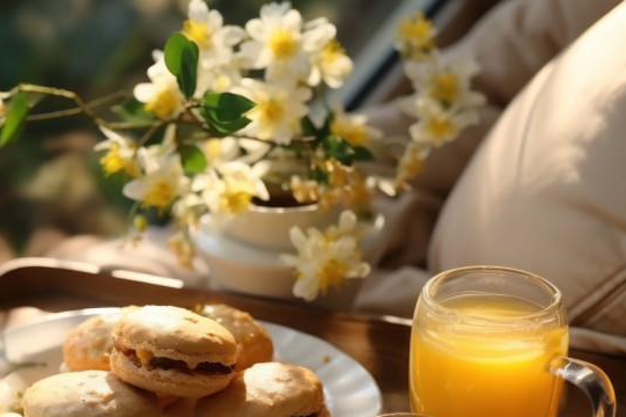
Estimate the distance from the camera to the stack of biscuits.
820 mm

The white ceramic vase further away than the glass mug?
Yes

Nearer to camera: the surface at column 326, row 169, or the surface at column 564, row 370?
The surface at column 564, row 370

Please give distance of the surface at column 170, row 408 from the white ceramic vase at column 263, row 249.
166 mm

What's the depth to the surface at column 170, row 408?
888 mm

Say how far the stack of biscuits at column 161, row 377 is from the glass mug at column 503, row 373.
170 mm

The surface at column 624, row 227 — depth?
927 mm

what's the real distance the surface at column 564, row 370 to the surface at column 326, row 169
239 mm

